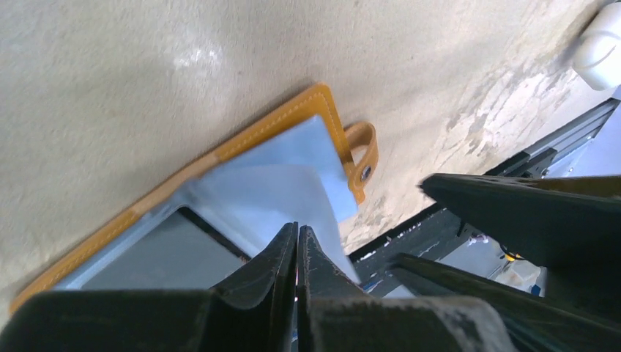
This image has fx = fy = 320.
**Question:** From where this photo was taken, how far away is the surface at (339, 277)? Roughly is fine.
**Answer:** 8 centimeters.

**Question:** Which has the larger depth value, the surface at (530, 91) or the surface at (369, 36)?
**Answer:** The surface at (530, 91).

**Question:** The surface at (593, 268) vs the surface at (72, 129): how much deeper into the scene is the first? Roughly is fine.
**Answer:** 3 centimeters.

